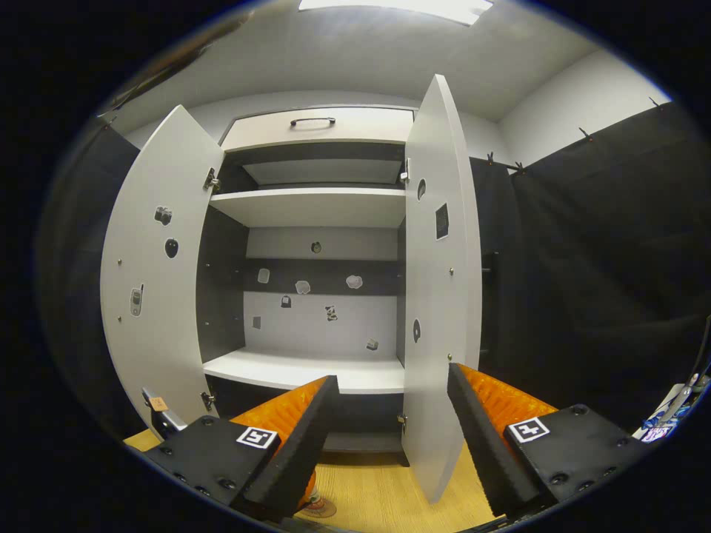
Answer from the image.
Input: Estimate the distance from the camera to the dark handle seen at (294, 122).
Output: about 508 millimeters
Input: Please determine whether pixel (572, 212) is closer to the camera than pixel (458, 218). Reply YES or NO.
Output: NO
Input: So how far away from us is pixel (364, 210) in this picture?
Output: about 619 millimeters
Input: Work out how far pixel (365, 365) is from the camera's viewpoint.
Output: about 641 millimeters
